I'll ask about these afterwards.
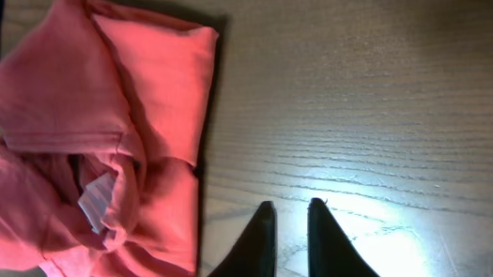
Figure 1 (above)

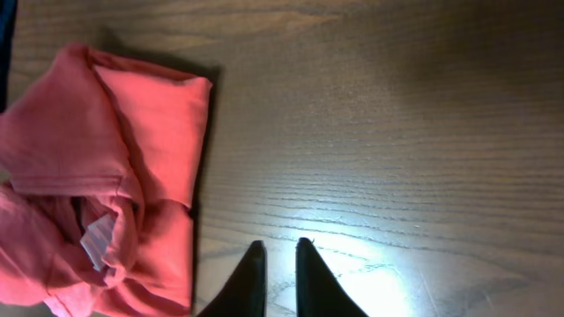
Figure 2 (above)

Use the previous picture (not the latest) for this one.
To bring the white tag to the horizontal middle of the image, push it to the right.
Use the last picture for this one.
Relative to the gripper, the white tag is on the left.
